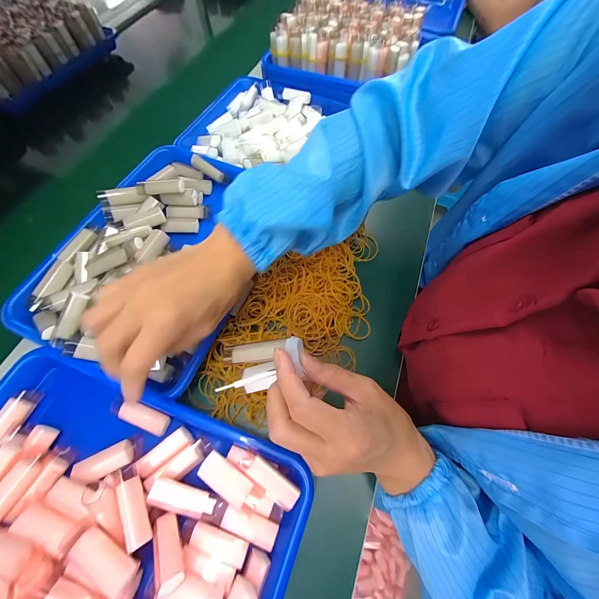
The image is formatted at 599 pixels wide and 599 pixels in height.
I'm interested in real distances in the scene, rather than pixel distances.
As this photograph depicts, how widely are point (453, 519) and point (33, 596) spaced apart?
0.313 meters

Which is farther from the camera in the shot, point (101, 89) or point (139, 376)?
point (101, 89)

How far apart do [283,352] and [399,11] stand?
664 millimetres

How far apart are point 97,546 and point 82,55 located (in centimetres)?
83.2

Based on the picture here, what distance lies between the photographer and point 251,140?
1.360ft

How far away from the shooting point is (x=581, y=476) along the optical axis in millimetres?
120

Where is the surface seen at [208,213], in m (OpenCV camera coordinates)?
(-0.134, -0.127, 0.382)

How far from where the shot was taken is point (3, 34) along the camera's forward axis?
47.3cm

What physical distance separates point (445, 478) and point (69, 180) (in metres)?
0.900

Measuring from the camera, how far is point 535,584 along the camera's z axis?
17.7 cm

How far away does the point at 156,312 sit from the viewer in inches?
7.33

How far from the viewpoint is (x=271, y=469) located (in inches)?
9.24

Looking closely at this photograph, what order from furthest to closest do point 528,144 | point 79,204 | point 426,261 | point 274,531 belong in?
point 79,204, point 426,261, point 274,531, point 528,144

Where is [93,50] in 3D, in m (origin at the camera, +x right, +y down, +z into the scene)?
(-0.449, -0.541, 0.564)

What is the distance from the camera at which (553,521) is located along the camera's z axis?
0.416 feet

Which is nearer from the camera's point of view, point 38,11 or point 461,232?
point 461,232

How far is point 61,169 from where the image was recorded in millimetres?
602

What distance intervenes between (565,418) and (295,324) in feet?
0.753

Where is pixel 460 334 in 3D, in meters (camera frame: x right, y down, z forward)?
(0.128, 0.028, 0.207)

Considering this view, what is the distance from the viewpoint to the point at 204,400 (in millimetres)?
286

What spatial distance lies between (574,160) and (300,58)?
1.680ft

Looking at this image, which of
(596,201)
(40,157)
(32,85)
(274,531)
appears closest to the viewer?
(596,201)
